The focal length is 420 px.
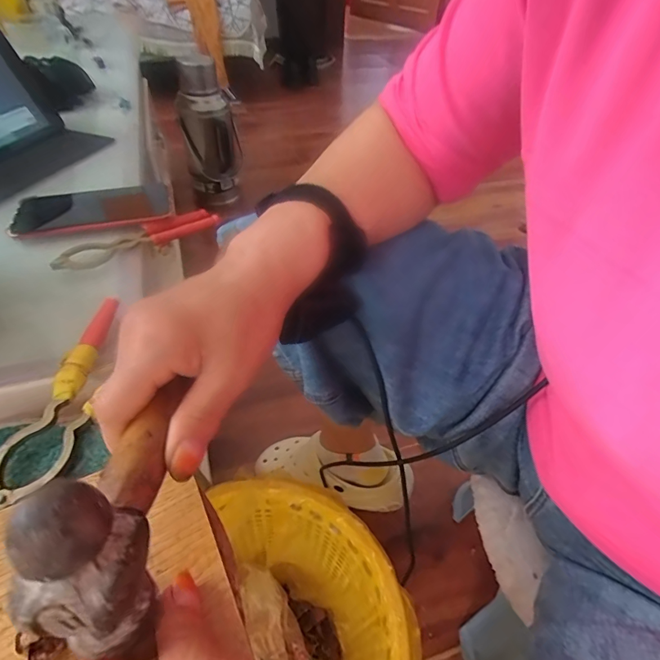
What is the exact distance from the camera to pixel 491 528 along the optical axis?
443 mm

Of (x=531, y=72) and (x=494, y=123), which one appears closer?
(x=531, y=72)

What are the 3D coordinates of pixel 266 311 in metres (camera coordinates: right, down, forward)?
(-0.035, -0.010, 0.232)

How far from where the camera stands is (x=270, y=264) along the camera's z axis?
0.240 metres

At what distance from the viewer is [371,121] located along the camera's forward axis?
336mm

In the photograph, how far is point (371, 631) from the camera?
1.365 feet

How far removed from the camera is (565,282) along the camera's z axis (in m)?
0.234

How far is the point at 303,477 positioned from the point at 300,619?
7.38 inches

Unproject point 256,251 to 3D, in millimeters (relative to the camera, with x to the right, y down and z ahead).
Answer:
(-43, -46, 245)

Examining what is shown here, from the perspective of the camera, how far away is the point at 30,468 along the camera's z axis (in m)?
0.269

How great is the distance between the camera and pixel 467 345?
1.193ft

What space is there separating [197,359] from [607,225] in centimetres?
21.3

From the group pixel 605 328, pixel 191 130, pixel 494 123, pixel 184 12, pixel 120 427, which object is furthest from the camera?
pixel 184 12

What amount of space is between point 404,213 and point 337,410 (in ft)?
0.603

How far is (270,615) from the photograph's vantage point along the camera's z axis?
486 mm

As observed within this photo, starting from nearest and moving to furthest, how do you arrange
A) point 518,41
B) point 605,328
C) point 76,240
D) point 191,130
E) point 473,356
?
point 605,328 → point 518,41 → point 473,356 → point 76,240 → point 191,130

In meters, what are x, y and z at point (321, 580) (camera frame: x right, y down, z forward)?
(-0.011, 0.313, 0.525)

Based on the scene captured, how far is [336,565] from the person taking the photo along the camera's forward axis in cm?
48.1

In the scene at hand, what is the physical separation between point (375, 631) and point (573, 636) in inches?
7.66

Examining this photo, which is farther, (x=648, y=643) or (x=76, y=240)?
(x=76, y=240)

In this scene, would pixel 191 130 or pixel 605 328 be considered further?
pixel 191 130

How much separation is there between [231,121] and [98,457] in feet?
4.104

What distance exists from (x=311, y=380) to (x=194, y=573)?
186mm
